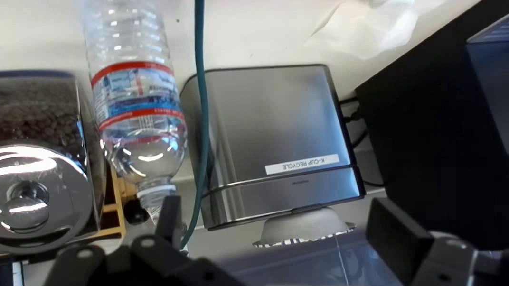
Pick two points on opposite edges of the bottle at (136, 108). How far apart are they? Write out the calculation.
Real span ≈ 6.0 cm
Edges: (95, 115), (179, 102)
Span in the image = sqrt((179 - 95)^2 + (115 - 102)^2) = 85 px
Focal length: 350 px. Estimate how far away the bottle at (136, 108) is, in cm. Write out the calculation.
Depth = focal length * real span / span in the image = 350 * 6.0 / 85 = 24.7 cm
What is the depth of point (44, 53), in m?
0.34
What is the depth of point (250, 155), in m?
0.47
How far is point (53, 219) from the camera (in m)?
0.37
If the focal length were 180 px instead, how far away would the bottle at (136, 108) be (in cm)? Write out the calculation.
Depth = focal length * real span / span in the image = 180 * 6.0 / 85 = 12.7 cm
